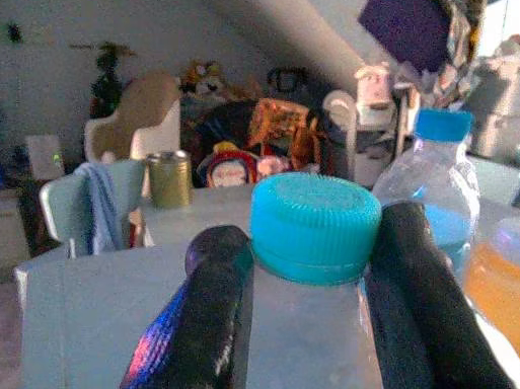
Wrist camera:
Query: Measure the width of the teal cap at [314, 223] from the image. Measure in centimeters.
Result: Best guess: 2.9cm.
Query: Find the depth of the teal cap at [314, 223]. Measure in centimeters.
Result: Its depth is about 8.9cm.
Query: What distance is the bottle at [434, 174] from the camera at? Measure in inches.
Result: Approximately 9.0in.
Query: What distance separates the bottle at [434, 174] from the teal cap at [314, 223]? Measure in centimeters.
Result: They're about 16.4cm apart.
